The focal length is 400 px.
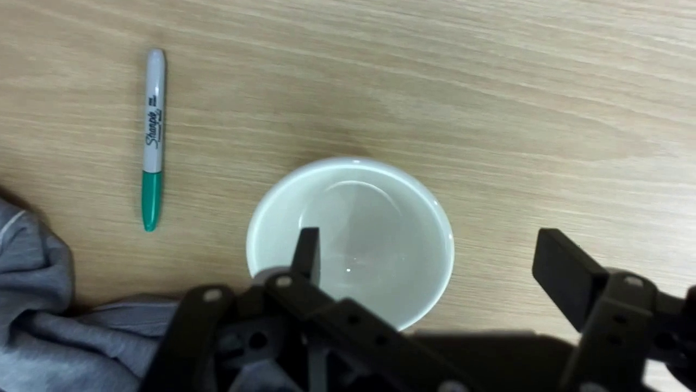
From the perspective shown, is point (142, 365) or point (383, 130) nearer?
point (383, 130)

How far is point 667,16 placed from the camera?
253mm

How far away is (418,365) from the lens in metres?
0.075

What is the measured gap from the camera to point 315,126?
0.285m

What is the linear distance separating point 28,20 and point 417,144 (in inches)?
10.80

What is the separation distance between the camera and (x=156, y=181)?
11.68 inches

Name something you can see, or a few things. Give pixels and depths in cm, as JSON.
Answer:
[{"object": "mug", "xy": [376, 244], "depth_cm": 31.7}, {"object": "grey sweatshirt", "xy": [33, 289], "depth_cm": 30.4}]

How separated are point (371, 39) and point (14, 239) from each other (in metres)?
0.296

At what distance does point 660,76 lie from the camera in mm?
265

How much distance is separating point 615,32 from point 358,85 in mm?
169

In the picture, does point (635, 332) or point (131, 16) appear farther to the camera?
point (131, 16)

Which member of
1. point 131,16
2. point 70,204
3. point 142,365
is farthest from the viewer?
point 142,365

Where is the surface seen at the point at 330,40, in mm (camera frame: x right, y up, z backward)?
(-14, 104, -264)

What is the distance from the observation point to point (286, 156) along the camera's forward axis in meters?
0.294

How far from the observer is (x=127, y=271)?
333mm

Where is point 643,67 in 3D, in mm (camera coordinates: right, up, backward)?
(193, 85, -264)

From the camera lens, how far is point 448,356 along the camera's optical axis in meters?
0.087

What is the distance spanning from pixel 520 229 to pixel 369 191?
4.75 inches
